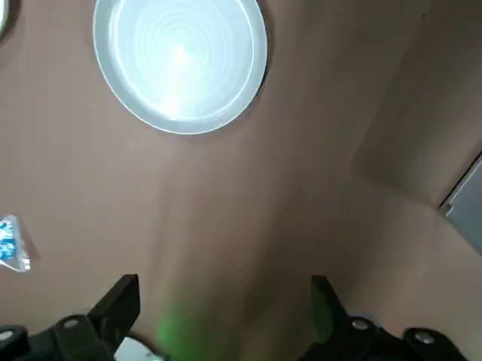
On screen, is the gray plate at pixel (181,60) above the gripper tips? yes
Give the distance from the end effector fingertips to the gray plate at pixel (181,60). about 0.262 metres
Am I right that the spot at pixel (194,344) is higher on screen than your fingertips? no
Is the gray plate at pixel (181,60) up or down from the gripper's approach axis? up
